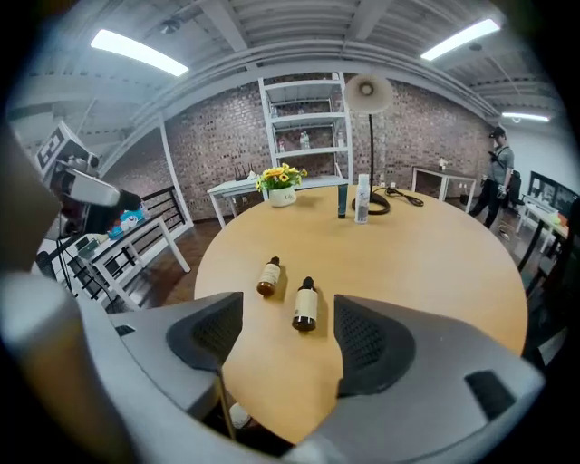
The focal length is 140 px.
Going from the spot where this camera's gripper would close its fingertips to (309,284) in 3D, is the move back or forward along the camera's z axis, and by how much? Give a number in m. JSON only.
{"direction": "forward", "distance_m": 0.094}

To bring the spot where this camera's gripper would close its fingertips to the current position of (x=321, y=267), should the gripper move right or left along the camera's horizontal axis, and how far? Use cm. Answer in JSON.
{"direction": "right", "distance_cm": 7.5}

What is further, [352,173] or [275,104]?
[352,173]

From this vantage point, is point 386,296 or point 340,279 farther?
point 340,279

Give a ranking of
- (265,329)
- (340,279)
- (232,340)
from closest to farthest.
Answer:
(232,340)
(265,329)
(340,279)

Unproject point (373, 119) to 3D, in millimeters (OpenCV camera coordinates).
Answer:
(1472, -1827, 1710)

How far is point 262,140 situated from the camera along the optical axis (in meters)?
2.064

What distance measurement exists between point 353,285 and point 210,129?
2.975m

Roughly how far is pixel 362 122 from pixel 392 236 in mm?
2505

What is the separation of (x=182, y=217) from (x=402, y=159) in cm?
470.2

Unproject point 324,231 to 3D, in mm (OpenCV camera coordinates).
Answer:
(108, 12, 377)

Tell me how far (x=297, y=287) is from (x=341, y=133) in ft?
6.366

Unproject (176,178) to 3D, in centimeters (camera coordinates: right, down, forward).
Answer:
(-230.8, -103.0, 230.9)

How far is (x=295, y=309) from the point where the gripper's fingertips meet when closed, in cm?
8.3

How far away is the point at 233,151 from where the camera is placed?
7.103ft

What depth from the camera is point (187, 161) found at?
225.1 cm

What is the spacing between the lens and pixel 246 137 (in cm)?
204.1

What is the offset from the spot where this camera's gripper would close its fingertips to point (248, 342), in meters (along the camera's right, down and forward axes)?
(-0.045, 0.104, 0.044)

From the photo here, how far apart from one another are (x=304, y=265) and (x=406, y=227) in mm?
325

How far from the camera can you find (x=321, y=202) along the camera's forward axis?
0.592m

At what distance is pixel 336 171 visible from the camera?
2.139 meters

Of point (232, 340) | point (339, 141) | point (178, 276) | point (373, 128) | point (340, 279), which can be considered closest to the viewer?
point (232, 340)

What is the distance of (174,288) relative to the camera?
1.213 metres

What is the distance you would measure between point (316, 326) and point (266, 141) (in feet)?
8.193

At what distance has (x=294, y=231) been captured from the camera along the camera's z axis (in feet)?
1.321

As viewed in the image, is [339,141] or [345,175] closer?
[339,141]

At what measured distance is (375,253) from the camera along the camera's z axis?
0.265 m
